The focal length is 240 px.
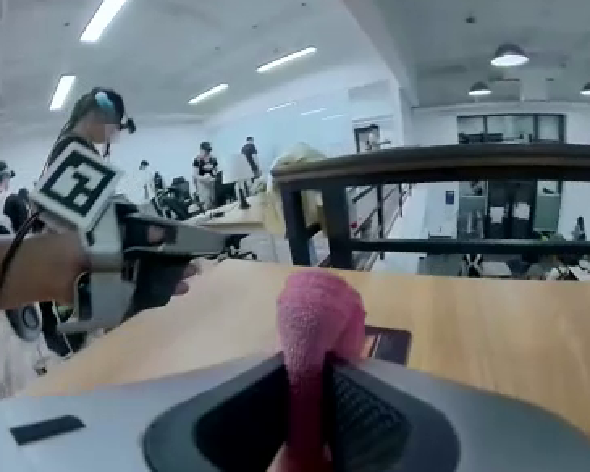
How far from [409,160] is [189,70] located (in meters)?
6.065

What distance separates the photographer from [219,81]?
5248 millimetres

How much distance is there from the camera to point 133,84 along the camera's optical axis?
4.493 m

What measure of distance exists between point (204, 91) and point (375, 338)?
262.71 inches

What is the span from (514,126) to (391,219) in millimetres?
5272

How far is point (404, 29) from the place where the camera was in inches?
118.73

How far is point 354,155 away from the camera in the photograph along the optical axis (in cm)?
57.6

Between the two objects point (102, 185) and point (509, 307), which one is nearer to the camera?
point (102, 185)

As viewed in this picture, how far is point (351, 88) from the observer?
4493mm

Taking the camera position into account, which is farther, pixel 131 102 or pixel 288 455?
pixel 131 102

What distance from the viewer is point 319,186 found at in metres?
0.651

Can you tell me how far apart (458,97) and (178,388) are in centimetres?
679.7

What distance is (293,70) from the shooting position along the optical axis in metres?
4.823

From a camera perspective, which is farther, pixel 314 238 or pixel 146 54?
pixel 146 54

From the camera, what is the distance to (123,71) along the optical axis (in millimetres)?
3875

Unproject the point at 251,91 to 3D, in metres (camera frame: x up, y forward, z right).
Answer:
(3.570, 5.467, -1.105)

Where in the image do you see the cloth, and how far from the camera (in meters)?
(312, 314), 0.100 meters

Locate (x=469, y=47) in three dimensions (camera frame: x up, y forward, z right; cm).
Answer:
(357.9, 325.6, 326.1)
